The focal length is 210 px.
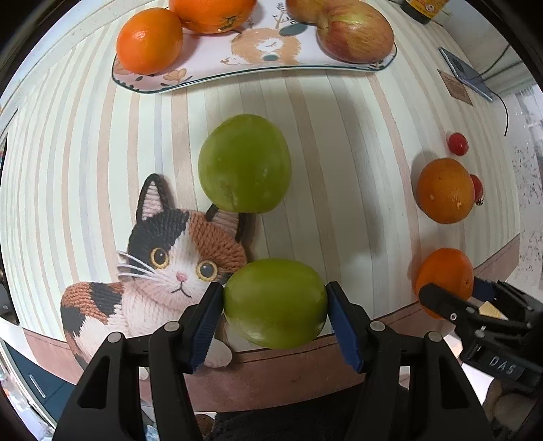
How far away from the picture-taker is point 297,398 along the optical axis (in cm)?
15.0

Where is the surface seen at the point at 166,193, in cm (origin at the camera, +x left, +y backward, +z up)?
(7.7, -13.5, 2.7)

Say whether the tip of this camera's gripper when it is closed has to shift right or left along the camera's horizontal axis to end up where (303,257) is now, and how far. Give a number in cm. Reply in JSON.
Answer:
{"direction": "right", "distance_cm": 2.1}

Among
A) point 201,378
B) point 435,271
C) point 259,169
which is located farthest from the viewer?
point 201,378

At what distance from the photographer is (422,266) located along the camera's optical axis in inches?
5.64

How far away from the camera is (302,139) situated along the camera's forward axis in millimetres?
141

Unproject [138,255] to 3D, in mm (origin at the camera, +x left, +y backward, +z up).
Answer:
(104, -135, -19)

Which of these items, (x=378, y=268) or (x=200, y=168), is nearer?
(x=200, y=168)

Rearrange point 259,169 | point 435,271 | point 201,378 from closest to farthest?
point 259,169 < point 435,271 < point 201,378

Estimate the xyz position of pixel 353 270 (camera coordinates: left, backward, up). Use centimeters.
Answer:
(-6.1, -14.7, -3.0)

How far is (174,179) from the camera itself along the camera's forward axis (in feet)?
0.444

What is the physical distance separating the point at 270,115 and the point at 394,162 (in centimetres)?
10.8

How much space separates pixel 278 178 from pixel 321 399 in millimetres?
203

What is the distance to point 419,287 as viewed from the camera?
134mm

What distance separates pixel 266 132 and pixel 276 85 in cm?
7.6

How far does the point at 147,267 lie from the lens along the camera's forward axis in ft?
0.447

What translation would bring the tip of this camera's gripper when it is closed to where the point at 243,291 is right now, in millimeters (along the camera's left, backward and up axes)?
(14, 35, 6)

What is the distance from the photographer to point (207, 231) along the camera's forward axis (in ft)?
0.455

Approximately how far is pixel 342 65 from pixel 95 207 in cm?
23.1

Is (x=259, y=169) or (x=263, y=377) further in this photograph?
(x=263, y=377)

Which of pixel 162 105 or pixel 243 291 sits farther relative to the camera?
pixel 162 105

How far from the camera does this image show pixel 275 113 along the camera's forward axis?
138 millimetres

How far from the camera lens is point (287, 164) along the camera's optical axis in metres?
0.107

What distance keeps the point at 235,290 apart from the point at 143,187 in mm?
108

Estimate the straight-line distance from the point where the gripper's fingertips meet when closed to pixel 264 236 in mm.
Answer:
33

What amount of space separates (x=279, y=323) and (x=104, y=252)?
0.504 ft

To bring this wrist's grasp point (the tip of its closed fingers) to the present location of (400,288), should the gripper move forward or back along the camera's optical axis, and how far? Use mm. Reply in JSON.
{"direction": "forward", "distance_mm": 21}
